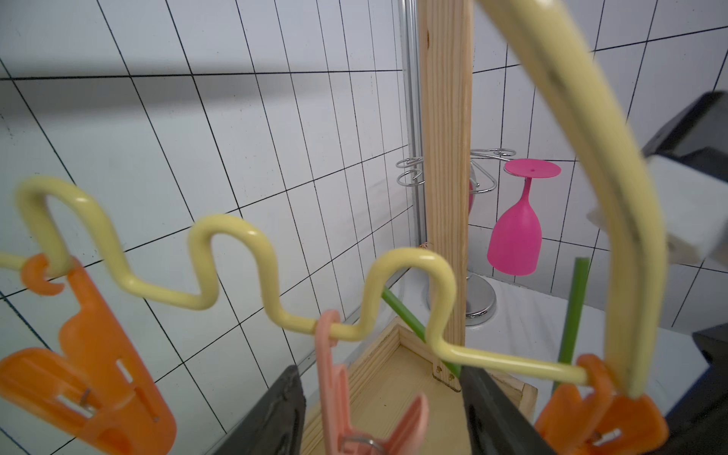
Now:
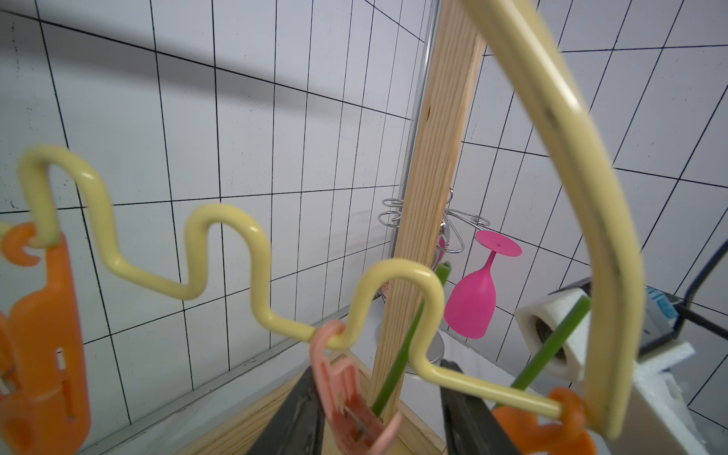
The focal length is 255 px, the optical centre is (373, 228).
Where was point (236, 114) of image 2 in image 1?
[228, 118]
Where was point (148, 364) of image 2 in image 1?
[223, 379]
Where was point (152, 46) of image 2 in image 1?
[125, 71]
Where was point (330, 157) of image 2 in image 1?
[332, 136]
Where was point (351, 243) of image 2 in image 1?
[375, 218]
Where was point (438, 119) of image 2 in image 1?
[440, 43]
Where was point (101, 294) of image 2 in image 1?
[161, 328]
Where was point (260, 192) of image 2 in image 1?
[274, 192]
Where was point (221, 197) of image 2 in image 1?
[239, 207]
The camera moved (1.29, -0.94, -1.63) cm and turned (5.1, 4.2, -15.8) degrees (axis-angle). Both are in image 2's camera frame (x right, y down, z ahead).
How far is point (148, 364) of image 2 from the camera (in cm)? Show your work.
Same point in image 1: (223, 379)
Lens distortion: small, but non-square pixels can throw off triangulation
Depth by eye ≈ 35.4 cm
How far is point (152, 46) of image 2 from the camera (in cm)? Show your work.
Same point in image 1: (125, 71)
Lens distortion: small, but non-square pixels can throw off triangulation
Depth by eye ≈ 27.2 cm
